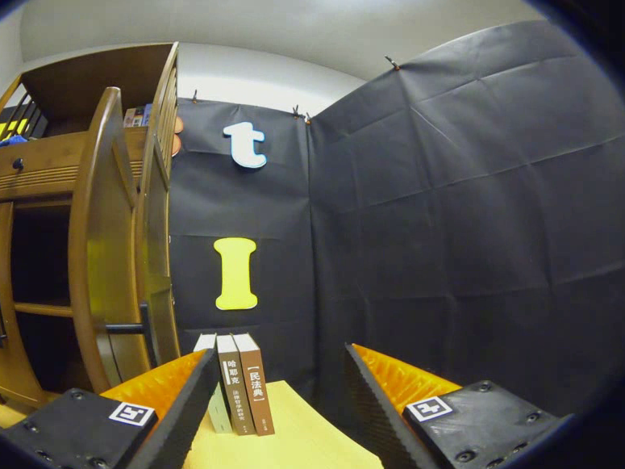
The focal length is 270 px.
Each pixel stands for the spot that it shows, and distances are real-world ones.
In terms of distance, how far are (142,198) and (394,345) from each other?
2.849 ft

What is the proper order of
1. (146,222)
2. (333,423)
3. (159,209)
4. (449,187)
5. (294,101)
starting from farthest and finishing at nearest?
(294,101) → (333,423) → (449,187) → (159,209) → (146,222)

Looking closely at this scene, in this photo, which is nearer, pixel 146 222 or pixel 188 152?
pixel 146 222

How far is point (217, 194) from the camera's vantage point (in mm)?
1012

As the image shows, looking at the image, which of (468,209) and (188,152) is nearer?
(468,209)

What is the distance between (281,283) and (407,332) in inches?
22.44

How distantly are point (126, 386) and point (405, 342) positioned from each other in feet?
2.791

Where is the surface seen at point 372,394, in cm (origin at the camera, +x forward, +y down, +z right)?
(8.8, 7.6, 2.9)

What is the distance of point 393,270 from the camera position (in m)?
0.833

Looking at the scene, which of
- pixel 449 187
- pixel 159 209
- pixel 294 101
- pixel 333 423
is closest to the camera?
pixel 159 209

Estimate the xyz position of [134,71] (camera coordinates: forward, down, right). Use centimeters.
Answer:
(49.6, -57.9, -52.1)

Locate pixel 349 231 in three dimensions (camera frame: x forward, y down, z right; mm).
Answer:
(1018, -14, 148)

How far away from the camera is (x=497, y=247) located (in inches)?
22.16

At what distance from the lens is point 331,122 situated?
3.796 ft

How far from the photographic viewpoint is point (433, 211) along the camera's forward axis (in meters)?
0.733

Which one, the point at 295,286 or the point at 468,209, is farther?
the point at 295,286

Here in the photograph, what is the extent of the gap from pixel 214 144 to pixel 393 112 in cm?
78.5

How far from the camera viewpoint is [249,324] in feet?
3.243

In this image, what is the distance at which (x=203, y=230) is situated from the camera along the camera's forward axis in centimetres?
95.8

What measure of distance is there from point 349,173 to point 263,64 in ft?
4.980

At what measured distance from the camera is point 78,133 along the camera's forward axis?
305 mm

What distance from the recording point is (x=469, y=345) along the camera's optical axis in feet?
1.879

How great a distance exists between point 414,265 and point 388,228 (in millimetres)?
178
